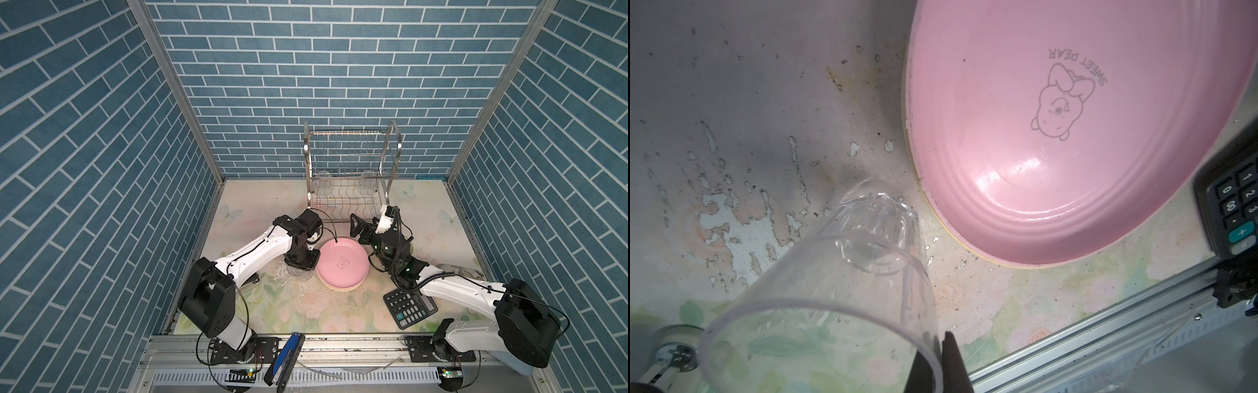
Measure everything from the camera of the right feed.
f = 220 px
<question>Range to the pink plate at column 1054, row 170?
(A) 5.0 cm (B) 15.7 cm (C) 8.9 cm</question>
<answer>(B) 15.7 cm</answer>
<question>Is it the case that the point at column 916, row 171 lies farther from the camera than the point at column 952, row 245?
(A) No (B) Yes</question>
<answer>(A) No</answer>
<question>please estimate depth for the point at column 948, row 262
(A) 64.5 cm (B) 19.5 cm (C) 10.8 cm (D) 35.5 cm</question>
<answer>(B) 19.5 cm</answer>
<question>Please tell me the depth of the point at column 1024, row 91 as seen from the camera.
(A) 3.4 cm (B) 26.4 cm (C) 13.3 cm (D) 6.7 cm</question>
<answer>(C) 13.3 cm</answer>
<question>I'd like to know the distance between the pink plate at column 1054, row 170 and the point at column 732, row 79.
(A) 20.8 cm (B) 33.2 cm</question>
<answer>(A) 20.8 cm</answer>
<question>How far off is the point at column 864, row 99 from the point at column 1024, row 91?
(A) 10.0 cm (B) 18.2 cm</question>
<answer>(A) 10.0 cm</answer>
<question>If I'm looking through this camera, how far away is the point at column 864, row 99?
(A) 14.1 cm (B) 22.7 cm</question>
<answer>(A) 14.1 cm</answer>
